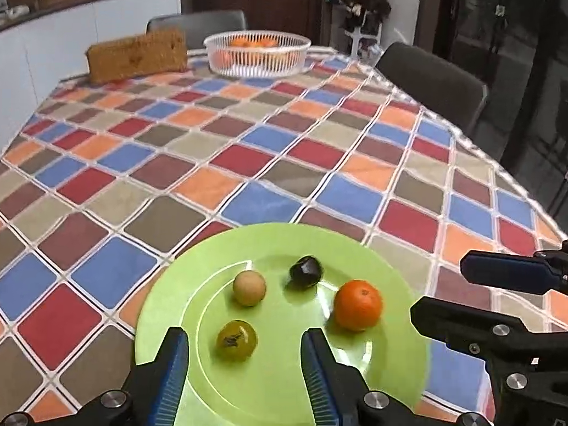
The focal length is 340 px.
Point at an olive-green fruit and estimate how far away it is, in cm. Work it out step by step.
Pixel: (235, 341)
Edges: (236, 320), (236, 362)
Size in the image = 362 − 320 = 42 px
Real size ≈ 2.9 cm
Depth = focal length × real size / size in the image = 340 × 2.9 / 42 = 23.5 cm
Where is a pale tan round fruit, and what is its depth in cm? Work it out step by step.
Pixel: (249, 287)
Edges: (248, 270), (250, 307)
Size in the image = √((250 − 248)² + (307 − 270)²) = 37 px
Real size ≈ 2.9 cm
Depth = focal length × real size / size in the image = 340 × 2.9 / 37 = 26.6 cm
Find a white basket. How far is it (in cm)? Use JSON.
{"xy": [257, 53], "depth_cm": 68.7}
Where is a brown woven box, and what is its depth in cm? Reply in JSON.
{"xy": [137, 55], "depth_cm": 70.3}
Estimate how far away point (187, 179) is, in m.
0.41
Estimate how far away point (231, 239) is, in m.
0.30
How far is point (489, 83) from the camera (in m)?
1.17
